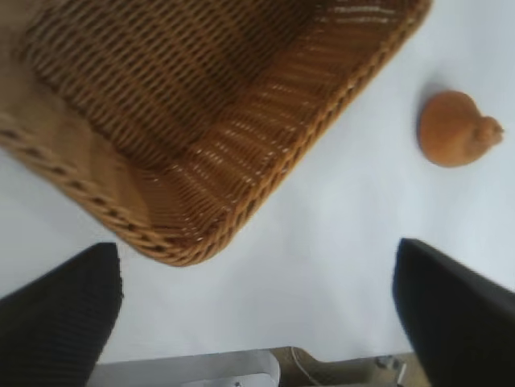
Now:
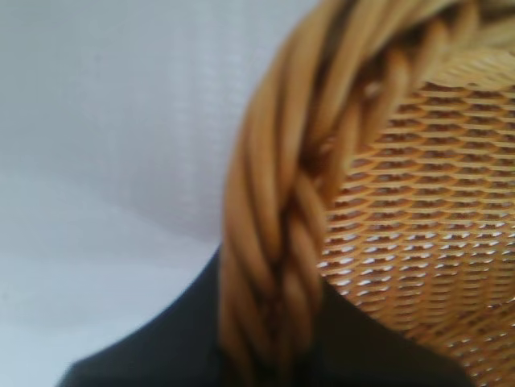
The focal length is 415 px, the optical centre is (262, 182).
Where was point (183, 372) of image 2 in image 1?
on the gripper
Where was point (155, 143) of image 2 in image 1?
out of view
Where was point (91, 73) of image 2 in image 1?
out of view
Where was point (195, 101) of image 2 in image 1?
out of view
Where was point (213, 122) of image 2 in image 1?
out of view
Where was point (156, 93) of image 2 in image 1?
out of view
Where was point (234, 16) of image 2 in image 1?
out of view
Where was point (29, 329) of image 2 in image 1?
out of view
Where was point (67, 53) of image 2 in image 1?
out of view
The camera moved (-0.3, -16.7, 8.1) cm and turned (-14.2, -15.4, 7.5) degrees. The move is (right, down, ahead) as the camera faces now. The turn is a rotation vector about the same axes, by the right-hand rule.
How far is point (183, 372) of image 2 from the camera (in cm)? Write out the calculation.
Same point in image 1: it moves with the camera, so can't triangulate
Estimated depth: about 5.5 cm
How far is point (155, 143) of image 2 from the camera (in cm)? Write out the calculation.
Same point in image 1: out of view, so can't triangulate
Estimated depth: about 17.9 cm
